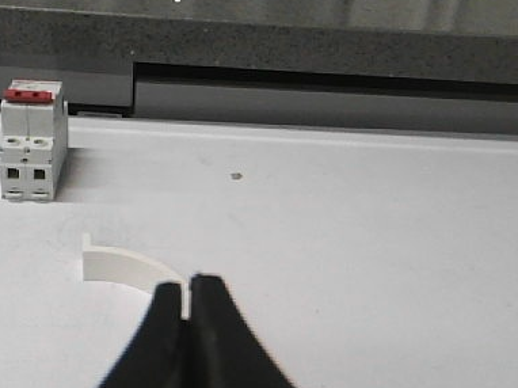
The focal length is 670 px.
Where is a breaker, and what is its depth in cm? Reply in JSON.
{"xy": [34, 115], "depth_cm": 45.0}
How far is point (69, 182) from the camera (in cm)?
49.3
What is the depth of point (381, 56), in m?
0.56
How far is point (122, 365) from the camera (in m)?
0.09
